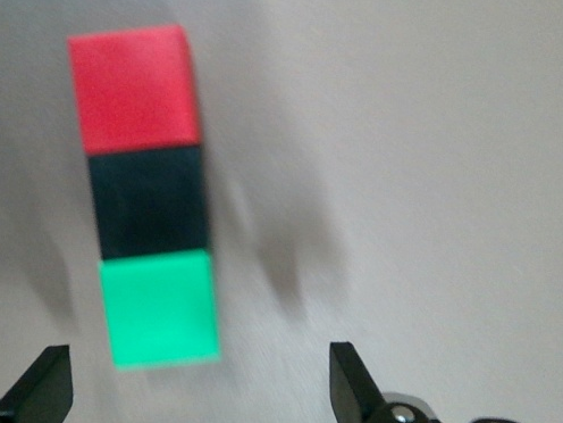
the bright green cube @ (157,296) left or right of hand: left
